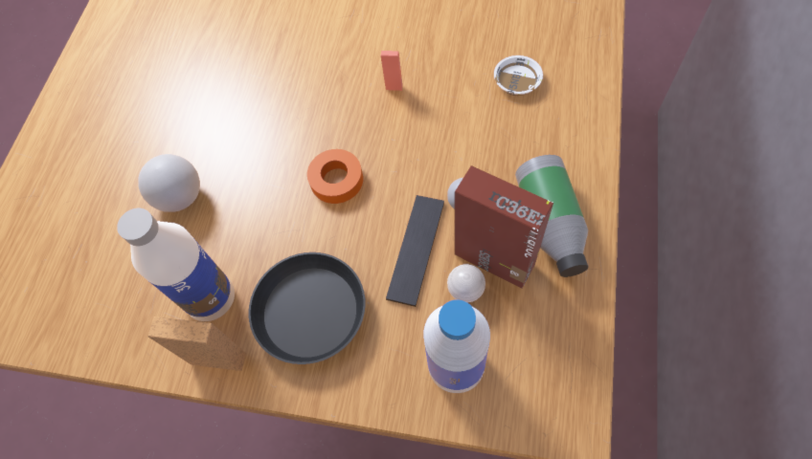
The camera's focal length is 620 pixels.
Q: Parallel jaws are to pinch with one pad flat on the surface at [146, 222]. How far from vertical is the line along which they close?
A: around 1°
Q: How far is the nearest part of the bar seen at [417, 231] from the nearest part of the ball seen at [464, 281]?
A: around 1.2 in
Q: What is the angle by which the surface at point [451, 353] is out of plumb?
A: around 27°
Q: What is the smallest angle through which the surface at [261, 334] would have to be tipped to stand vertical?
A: around 30°
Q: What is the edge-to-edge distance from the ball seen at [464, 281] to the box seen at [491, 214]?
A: around 0.4 in
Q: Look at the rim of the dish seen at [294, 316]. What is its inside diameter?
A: around 4.7 in
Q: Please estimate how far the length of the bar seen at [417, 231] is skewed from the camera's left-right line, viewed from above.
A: around 75°
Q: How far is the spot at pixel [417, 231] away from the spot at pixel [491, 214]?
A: around 6.0 in
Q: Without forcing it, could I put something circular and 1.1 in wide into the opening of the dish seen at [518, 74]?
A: yes
